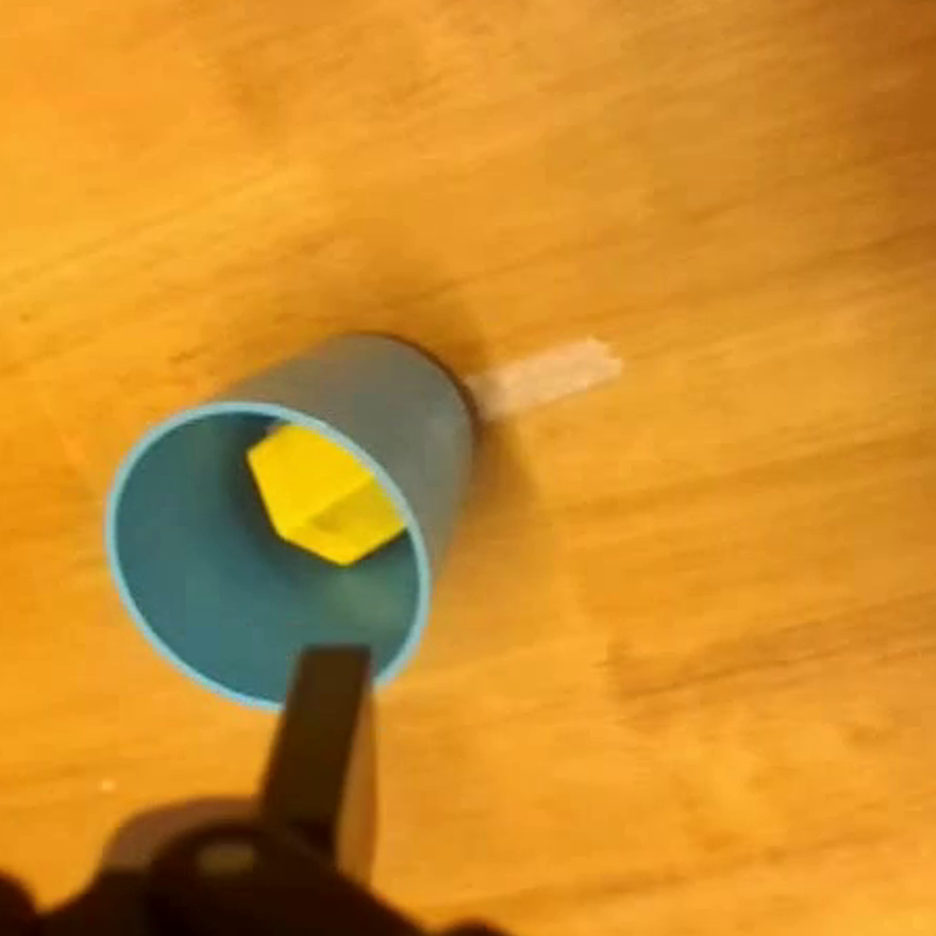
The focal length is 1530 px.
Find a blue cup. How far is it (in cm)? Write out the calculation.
Position in the image: (228, 565)
Endpoints: (130, 613), (473, 460)
Size in pixels = sqrt((473 - 130)^2 + (613 - 460)^2) = 376 px
Physical size ≈ 9.5 cm
Distance from the camera = focal length * physical size / size in pixels = 1530 * 9.5 / 376 = 38.7 cm
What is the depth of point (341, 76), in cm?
38.1
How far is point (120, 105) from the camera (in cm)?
39.9
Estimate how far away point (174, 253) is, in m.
0.414
